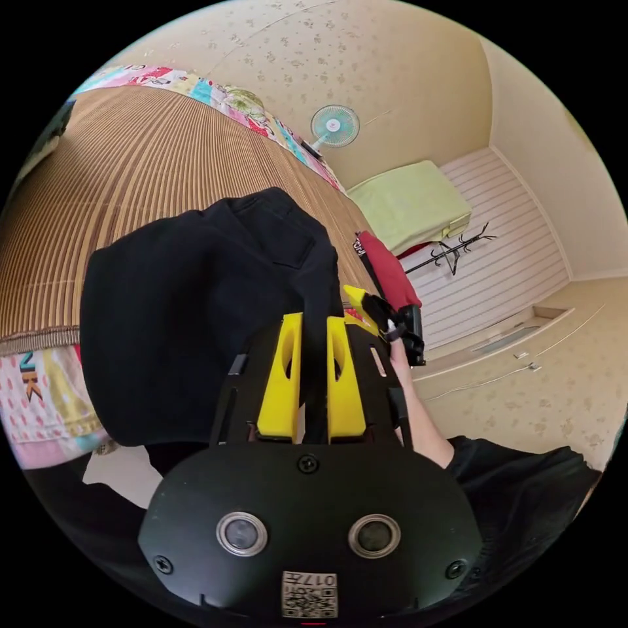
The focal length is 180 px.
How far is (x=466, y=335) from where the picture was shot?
2.059 metres

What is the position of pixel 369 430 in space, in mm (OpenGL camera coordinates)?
(20, -42, -61)

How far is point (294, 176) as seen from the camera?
0.580 metres

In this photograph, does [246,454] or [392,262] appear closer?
[246,454]

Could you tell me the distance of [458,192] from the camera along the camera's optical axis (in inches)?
60.34

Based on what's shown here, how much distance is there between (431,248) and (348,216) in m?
1.745

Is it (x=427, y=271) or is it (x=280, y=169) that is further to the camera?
(x=427, y=271)

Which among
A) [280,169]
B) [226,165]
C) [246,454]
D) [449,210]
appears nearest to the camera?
[246,454]

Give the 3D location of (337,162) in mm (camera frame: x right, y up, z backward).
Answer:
(217, 1725, -1584)

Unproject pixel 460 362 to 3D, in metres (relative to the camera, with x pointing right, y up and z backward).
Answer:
(1.492, -0.439, -1.559)

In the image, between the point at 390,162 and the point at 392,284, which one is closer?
the point at 392,284

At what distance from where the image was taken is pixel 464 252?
1863mm

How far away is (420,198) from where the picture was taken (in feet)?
5.724

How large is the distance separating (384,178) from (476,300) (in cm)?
199.9

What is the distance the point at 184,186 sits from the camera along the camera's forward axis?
192 mm

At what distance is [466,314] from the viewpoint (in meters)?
2.024

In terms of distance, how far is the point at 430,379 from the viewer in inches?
60.52

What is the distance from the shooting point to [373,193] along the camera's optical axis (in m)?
1.967

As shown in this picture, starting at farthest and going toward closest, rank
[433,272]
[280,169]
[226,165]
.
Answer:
[433,272] → [280,169] → [226,165]

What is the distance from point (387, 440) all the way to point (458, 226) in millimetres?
2728

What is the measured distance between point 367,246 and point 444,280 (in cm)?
204.6

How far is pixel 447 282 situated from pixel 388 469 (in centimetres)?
275.1

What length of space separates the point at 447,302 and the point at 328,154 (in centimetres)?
232.6
